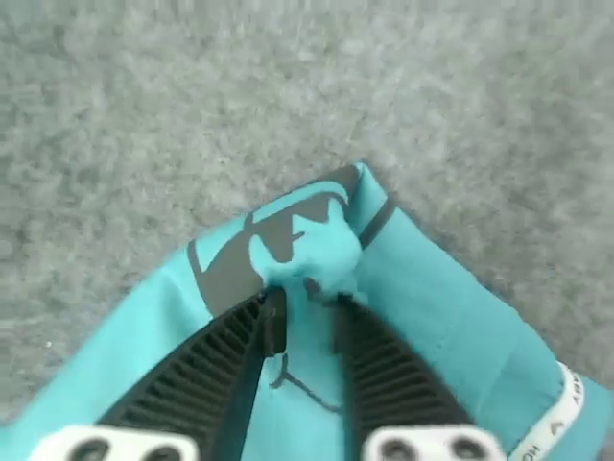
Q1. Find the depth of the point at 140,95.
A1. Depth: 151 millimetres.

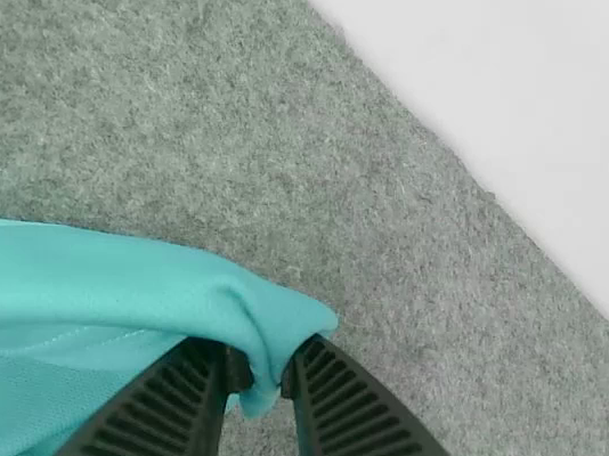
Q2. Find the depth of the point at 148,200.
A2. Depth: 244 millimetres.

